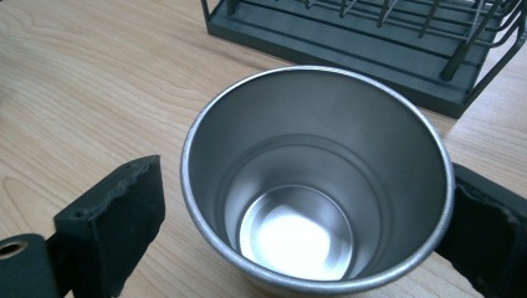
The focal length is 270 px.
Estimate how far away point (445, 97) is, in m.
0.185
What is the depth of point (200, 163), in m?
0.092
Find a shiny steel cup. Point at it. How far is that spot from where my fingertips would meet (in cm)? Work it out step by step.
Where the fingertips would meet: at (284, 164), depth ≈ 11.2 cm
Shiny steel cup: at (317, 176), depth ≈ 13.0 cm
Forward = object depth - fingertip depth = 13.0 - 11.2 = 1.8 cm
Right of the fingertips ≈ 1.7 cm
Down from the fingertips ≈ 0.7 cm
Distance = √(forward² + right² + down²) = √(1.8² + 1.7² + 0.7²) = 2.6 cm
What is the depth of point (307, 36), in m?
0.226
